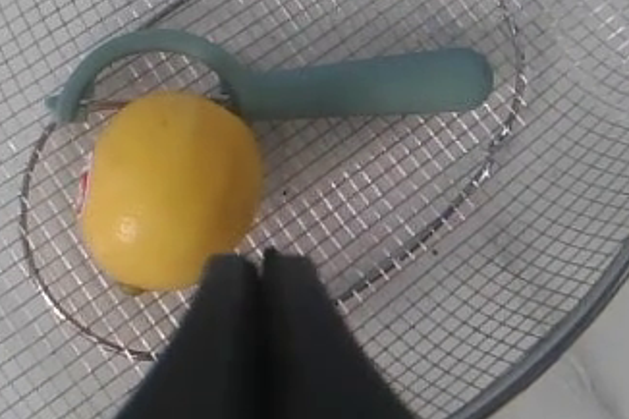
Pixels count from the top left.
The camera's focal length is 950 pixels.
Q1. Measuring sideways from the lemon, which edge of the frame, left or right, could a ruler reach in the shortest distance?
A1. left

Q2. If I tell a helper to swap the lemon with the peeler handle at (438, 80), in which direction would they carry the lemon across the image, right or left?
A2. right

Q3. Sorting by position in the frame with the highest in the image listed first, which of the lemon or the peeler handle comes first?
A3. the peeler handle

Q4. To drag a selection box from the center of the peeler handle to the center of the lemon in top-origin pixel coordinates, would the y displacement be negative or positive?
A4. positive

Q5. If the camera panned right, would the peeler handle's distance from the centre of the view grow?
A5. no

